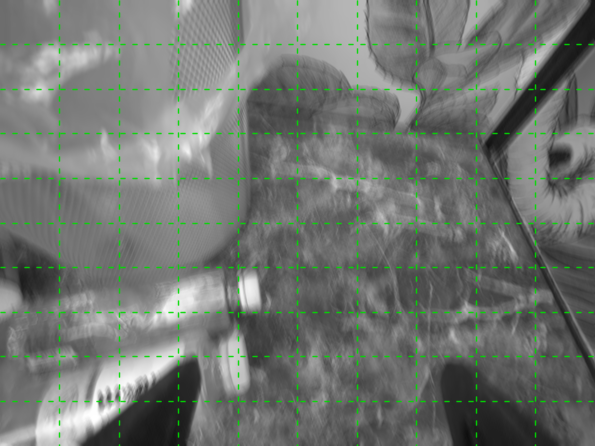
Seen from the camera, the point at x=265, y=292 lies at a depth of 28 cm.
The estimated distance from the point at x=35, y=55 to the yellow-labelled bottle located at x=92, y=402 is 19 cm.
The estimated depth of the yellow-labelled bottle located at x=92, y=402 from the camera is 17 cm.
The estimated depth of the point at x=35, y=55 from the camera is 9 cm.
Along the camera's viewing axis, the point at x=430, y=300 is 28 cm out.
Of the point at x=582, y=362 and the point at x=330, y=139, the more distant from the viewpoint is the point at x=330, y=139.
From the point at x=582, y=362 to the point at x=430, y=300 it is 18 cm.
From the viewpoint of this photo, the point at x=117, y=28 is 10 cm away.
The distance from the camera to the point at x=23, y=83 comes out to 10 cm.
